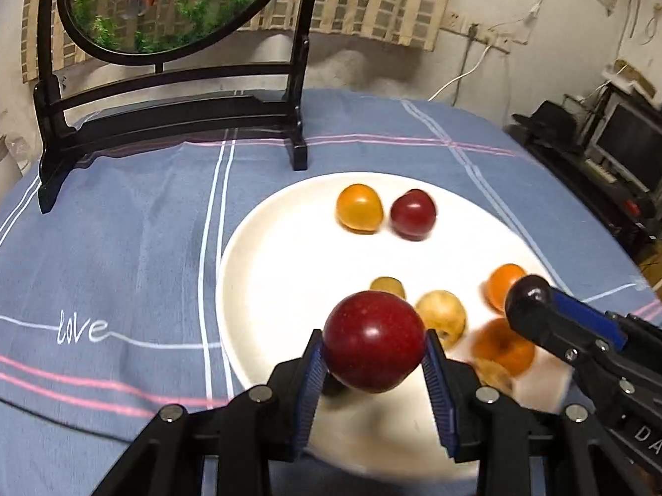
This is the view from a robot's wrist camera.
> how wide is the red apple, more than 70 millimetres?
no
> Depth of the white plate from the viewer (mm)? Roughly is fine. Say it as you would aloud.
two hundred thirteen millimetres
> Where along the depth axis is the red apple, counting from the camera (mm)? Roughly is fine. Say it as you would aloud.
ninety-seven millimetres
> What's the length of the vector from the blue striped cloth at column 124, row 251 to the white plate at column 273, row 251 (mm)? Roughly is fine. Say it as you would aloud.
one hundred thirty-four millimetres
